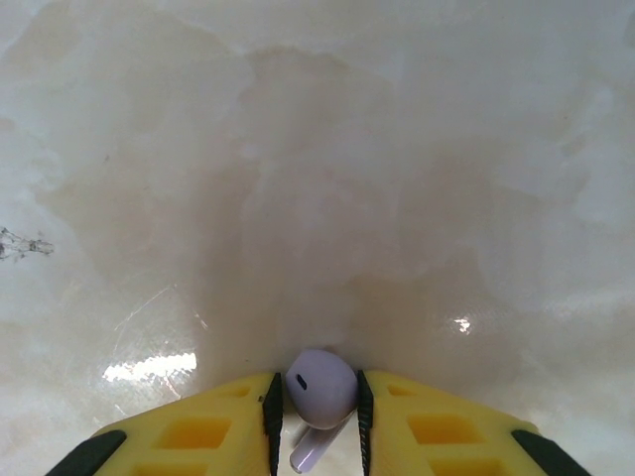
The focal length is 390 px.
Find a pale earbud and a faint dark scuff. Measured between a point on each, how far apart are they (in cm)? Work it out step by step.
Pale earbud: at (320, 381), depth ≈ 8.6 cm
Faint dark scuff: at (14, 247), depth ≈ 8.3 cm
Gap in the image plane ≈ 7.2 cm
Depth gap = 8.6 - 8.3 = 0.3 cm
Straight-line distance = √(gap in the image plane² + depth gap²) = √(7.2² + 0.3²) = 7.2 cm
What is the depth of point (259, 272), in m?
0.085
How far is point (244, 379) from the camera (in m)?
0.083
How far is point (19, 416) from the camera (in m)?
0.093
